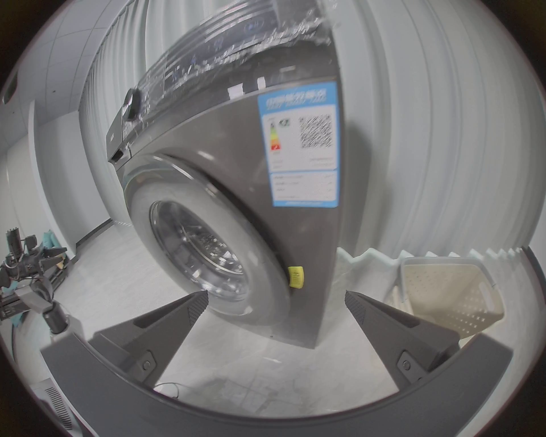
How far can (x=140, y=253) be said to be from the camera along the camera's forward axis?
1.17m

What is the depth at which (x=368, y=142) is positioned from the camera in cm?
49.4

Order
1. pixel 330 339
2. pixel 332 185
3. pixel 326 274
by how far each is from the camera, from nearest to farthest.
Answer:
1. pixel 332 185
2. pixel 326 274
3. pixel 330 339

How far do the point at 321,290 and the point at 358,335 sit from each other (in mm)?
499

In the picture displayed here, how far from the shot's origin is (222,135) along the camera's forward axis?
139 millimetres

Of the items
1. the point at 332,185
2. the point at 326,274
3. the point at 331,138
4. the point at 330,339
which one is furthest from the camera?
the point at 330,339

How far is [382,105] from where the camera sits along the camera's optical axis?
0.41 metres

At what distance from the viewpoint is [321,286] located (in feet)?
0.68

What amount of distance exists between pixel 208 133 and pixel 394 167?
2.441ft

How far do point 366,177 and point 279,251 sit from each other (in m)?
0.59

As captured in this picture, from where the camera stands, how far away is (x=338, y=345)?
43.2 centimetres

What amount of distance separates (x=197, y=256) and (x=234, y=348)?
420mm

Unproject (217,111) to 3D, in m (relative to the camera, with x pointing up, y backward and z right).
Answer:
(0.109, -0.125, -0.056)

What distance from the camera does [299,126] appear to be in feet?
0.37

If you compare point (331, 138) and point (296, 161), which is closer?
point (331, 138)

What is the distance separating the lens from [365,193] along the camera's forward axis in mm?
608

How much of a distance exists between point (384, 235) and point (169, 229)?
0.97 m

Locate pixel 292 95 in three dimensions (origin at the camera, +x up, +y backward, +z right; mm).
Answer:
(101, -99, 15)

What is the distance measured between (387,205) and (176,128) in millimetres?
841

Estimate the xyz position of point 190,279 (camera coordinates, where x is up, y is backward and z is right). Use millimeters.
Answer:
(-200, -424, -268)

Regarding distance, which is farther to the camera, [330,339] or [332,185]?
[330,339]

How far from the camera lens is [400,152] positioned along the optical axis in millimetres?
486
